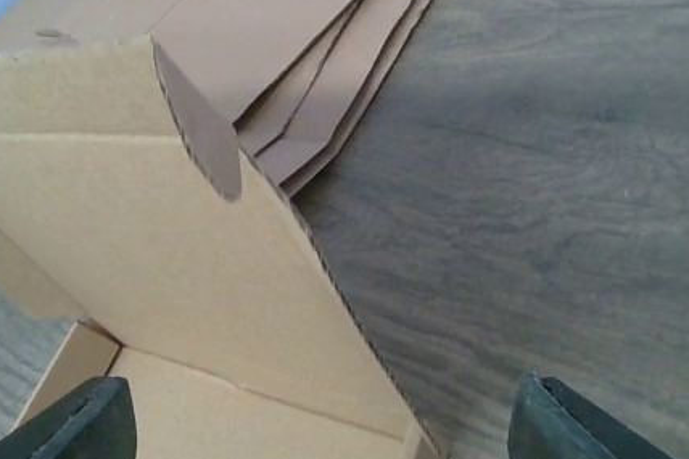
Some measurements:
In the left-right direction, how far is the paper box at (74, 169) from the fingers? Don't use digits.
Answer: left by eight centimetres
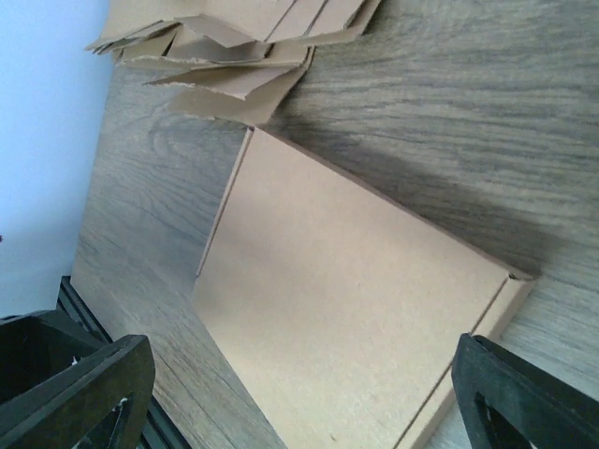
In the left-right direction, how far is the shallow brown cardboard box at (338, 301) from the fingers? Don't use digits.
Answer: right by two centimetres
